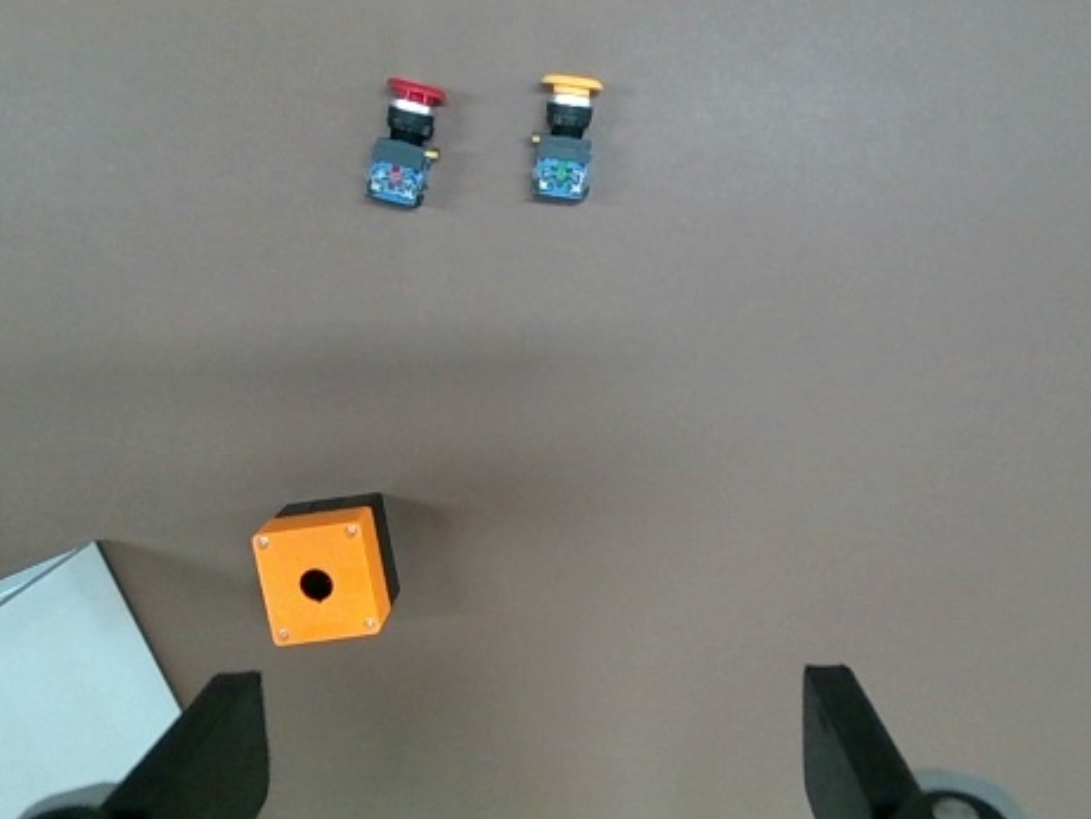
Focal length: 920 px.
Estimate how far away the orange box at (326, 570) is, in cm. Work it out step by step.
Physical span: about 8.5 cm
Opposite edges: (261, 582), (392, 559)
Apparent span = sqrt((392 - 261)^2 + (582 - 559)^2) = 133 px
Distance = focal length * physical span / apparent span = 920 * 8.5 / 133 = 58.8 cm
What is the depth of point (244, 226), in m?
0.617
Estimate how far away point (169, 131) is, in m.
0.608
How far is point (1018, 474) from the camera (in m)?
0.642
